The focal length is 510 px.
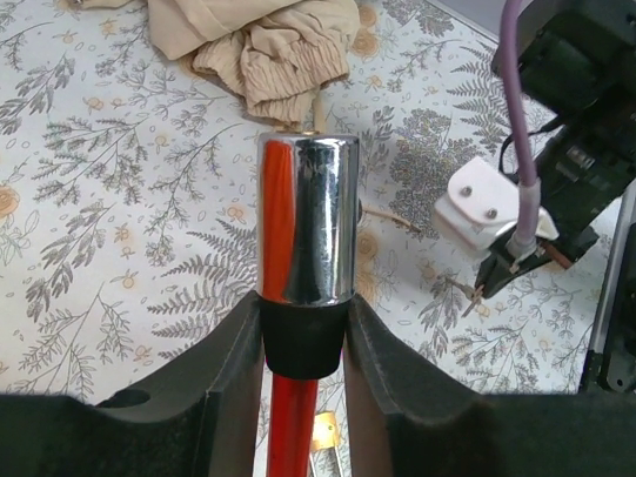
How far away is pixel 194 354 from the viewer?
0.095m

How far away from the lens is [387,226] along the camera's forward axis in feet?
1.585

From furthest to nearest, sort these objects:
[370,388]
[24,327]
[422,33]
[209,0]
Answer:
[422,33], [209,0], [24,327], [370,388]

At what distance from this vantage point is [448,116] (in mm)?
551

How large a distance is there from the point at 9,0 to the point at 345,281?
51.1 centimetres

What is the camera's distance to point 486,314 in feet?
1.562

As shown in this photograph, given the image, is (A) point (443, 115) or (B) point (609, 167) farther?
(A) point (443, 115)

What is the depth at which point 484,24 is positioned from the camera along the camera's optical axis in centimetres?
61.8

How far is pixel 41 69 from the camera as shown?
450mm

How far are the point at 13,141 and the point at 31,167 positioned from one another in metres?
0.029

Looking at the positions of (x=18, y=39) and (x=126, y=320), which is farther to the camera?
(x=18, y=39)

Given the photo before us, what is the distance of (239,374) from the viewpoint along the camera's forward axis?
0.299ft

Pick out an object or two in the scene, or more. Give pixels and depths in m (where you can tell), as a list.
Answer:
- red cable [292, 442]
- cylinder [307, 224]: 0.114 m

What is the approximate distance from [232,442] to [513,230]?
0.792 feet

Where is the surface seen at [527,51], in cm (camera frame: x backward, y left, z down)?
(-28.6, -11.9, -10.6)

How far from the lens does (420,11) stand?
0.600 m

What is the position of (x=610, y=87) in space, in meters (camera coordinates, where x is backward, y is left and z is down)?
(-0.301, -0.175, -0.090)

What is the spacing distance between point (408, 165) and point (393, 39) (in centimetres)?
16.2
